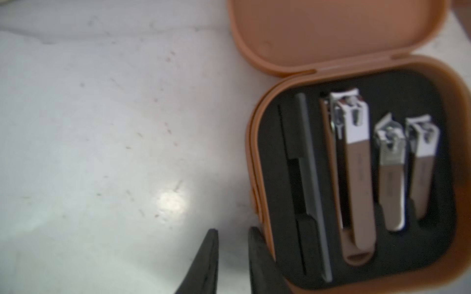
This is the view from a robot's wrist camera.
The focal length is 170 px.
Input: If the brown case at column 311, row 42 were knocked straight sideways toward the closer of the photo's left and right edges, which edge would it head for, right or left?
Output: Right.
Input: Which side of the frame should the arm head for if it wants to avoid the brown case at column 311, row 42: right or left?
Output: Left.
